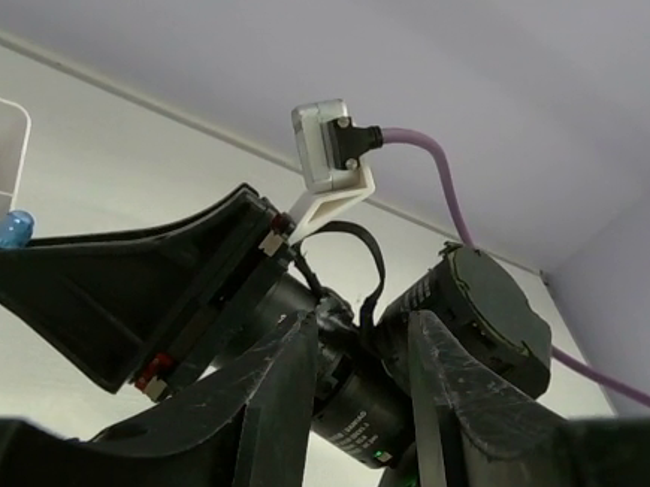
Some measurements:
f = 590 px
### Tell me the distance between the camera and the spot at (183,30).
0.646 meters.

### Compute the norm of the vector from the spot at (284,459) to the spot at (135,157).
0.510 meters.

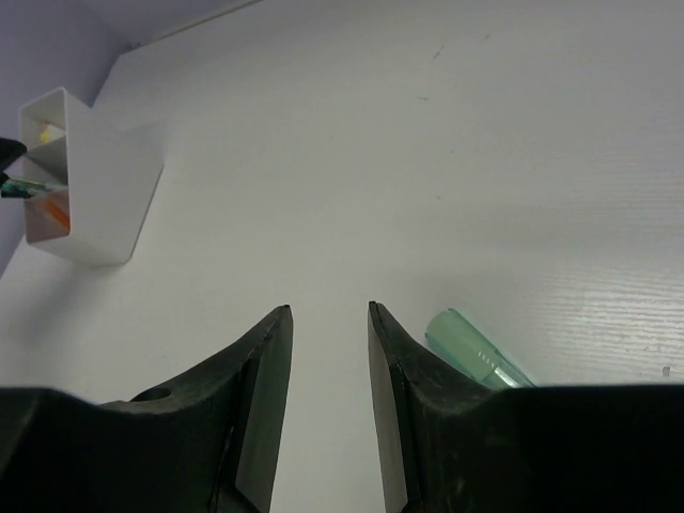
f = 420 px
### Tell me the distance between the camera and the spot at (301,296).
0.345 meters.

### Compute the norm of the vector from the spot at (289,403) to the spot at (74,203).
0.315 meters.

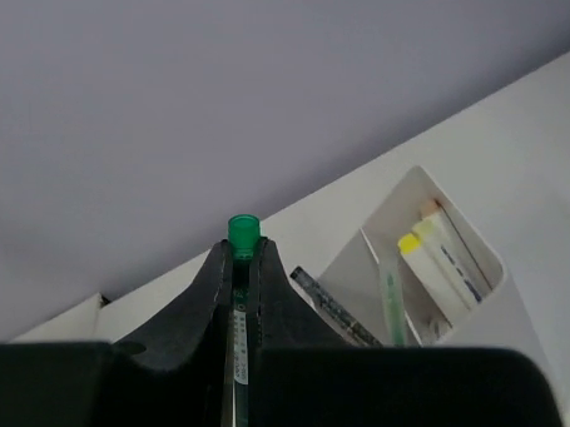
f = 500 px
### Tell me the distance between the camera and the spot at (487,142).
0.445 meters.

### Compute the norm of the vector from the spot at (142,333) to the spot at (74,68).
0.426 meters.

